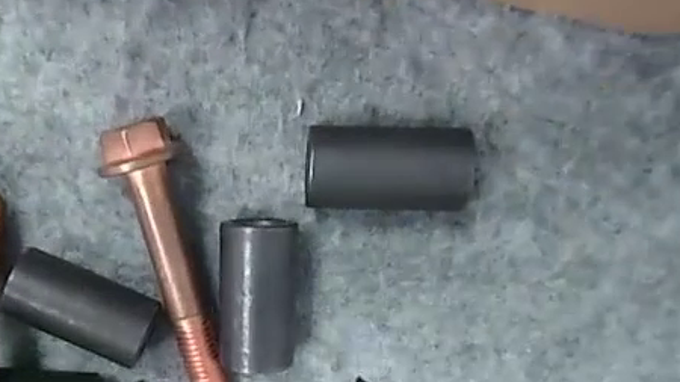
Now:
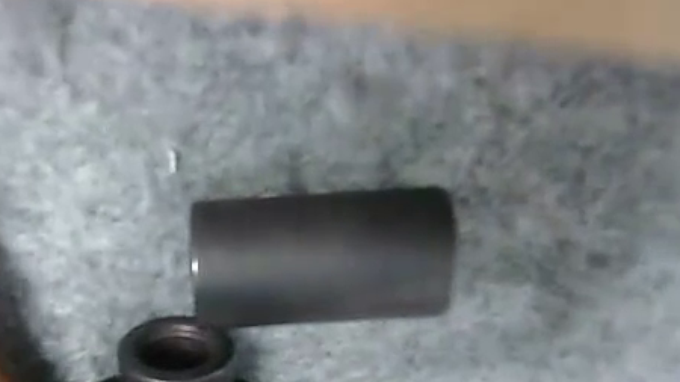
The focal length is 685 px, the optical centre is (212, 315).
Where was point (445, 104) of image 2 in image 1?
[468, 85]
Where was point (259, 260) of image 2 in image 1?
[350, 154]
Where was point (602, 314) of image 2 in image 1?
[578, 247]
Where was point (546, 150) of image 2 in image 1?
[533, 119]
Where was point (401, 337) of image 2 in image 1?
[439, 254]
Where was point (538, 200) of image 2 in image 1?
[530, 157]
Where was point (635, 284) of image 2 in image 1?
[600, 225]
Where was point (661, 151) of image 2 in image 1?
[607, 128]
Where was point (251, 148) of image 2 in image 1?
[348, 105]
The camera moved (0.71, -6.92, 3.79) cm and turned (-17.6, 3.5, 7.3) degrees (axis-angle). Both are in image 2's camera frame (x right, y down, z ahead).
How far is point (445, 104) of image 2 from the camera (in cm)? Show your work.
Same point in image 1: (468, 85)
Lens distortion: small
Without the rotation = (468, 85) rotated by (17.6, -3.5, -7.3) degrees = (412, -212)
Parallax in y = -212 - 104 = -316 px
Pixels from centre = -212 - 315 = -527 px
Depth = (focal length · move down - pixels from centre · move ahead) / parallax = (685 · (-6.92) - (-527) · 3.79) / (-316) = (-4740.2 - (-1997.33)) / (-316) = -2742.87 / (-316) = 8.7 cm
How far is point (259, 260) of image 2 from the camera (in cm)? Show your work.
Same point in image 1: (350, 154)
Lens distortion: small
Without the rotation = (350, 154) rotated by (17.6, -3.5, -7.3) degrees = (284, -107)
Parallax in y = -107 - 260 = -367 px
Pixels from centre = -107 - 315 = -422 px
Depth = (focal length · move down - pixels from centre · move ahead) / parallax = (685 · (-6.92) - (-422) · 3.79) / (-367) = (-4740.2 - (-1599.38)) / (-367) = -3140.82 / (-367) = 8.6 cm
